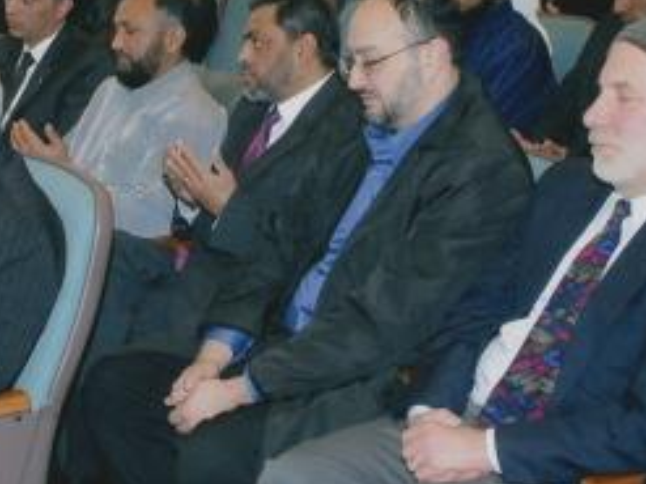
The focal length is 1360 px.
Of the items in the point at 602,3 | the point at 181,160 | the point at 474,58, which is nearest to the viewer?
the point at 181,160

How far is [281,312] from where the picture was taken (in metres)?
2.76

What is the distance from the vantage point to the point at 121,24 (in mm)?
3440

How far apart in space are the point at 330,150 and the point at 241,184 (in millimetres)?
208

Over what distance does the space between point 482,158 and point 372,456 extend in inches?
22.7

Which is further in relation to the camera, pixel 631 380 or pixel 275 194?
pixel 275 194

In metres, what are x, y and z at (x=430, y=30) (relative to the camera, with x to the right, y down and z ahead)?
(0.19, -0.39, 2.56)

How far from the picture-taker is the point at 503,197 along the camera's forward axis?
249 cm

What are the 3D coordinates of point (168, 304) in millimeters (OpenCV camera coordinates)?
(-350, 143, 3056)

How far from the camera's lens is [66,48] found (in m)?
3.89

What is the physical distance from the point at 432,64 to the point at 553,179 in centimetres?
34

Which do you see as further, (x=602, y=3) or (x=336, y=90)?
(x=602, y=3)

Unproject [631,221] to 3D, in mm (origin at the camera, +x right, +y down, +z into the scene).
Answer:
(482, -32, 2215)

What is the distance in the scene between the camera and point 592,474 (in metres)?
2.07

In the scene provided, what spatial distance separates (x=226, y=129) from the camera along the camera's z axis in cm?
335

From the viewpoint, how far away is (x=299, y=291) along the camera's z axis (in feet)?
9.00

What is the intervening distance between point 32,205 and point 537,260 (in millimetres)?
866

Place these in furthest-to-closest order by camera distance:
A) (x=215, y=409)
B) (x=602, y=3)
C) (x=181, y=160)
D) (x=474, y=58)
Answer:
(x=602, y=3) > (x=474, y=58) > (x=181, y=160) > (x=215, y=409)

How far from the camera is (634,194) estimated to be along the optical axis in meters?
2.20

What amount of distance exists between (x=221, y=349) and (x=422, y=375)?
0.45 meters

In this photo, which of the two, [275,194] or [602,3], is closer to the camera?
[275,194]

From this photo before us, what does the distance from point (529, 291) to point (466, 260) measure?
0.15 m

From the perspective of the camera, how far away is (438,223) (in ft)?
8.10
